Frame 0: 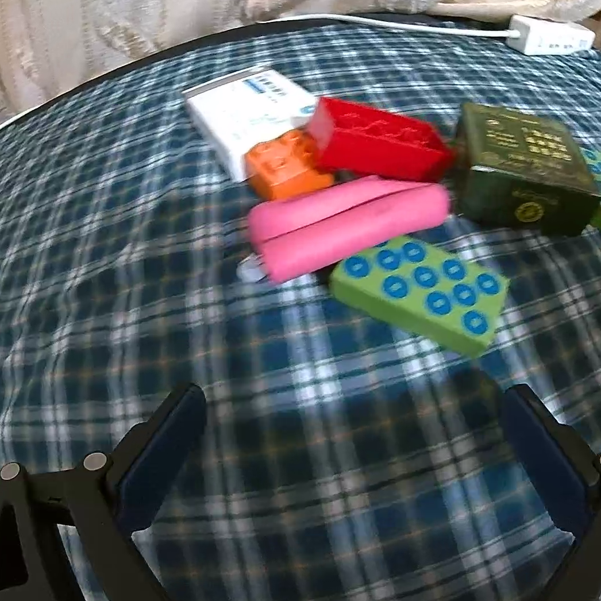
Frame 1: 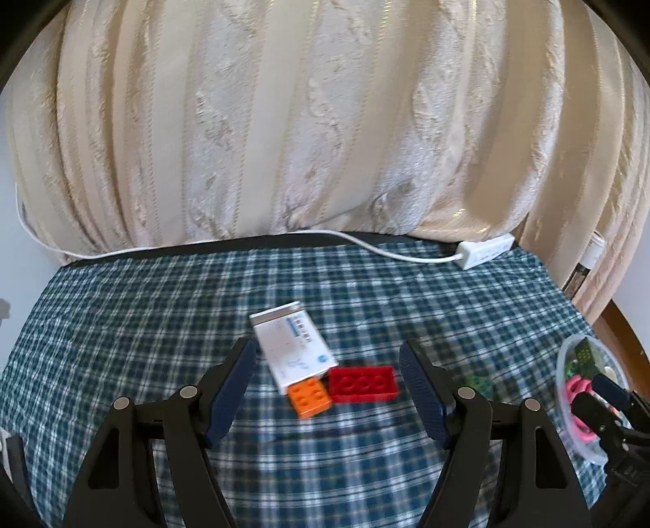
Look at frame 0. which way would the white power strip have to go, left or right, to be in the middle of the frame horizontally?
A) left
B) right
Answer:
A
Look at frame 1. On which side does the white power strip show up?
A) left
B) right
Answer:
B
